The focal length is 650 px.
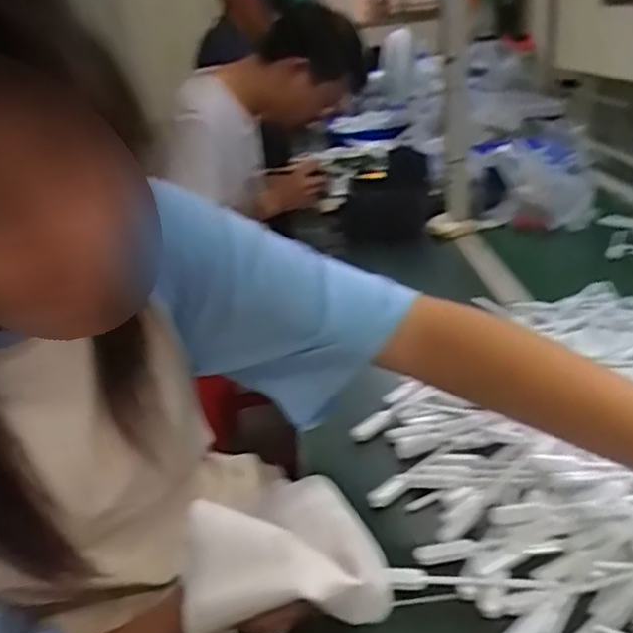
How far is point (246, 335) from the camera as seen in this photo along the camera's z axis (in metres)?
0.590

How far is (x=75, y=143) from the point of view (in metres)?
0.326

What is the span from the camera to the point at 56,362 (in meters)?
0.503

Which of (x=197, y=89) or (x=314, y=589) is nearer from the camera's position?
(x=314, y=589)

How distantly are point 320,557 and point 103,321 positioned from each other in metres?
0.207

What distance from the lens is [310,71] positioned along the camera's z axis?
1.408 m

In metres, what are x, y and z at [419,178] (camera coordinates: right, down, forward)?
(0.199, -0.266, 1.242)

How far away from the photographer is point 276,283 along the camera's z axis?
0.562 m

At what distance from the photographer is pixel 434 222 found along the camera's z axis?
1192 mm

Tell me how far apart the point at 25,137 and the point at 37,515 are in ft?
0.981

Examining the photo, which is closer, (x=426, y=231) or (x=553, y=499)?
(x=553, y=499)

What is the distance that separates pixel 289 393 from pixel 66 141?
326mm

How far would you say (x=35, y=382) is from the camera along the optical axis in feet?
1.628

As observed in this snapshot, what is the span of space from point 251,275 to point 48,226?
0.208 meters

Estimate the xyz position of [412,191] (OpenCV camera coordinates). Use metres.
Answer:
(0.190, -0.245, 1.267)

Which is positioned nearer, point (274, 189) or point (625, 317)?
point (625, 317)

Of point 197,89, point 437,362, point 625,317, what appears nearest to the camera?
point 437,362

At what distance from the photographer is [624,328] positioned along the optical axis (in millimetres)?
726

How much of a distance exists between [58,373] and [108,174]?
210 mm

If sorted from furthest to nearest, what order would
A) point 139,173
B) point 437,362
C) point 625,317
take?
point 625,317
point 437,362
point 139,173

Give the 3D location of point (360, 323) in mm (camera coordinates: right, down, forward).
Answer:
(35, 6, 512)

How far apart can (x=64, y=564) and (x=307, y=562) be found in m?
0.212

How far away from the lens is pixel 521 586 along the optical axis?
45.2 centimetres
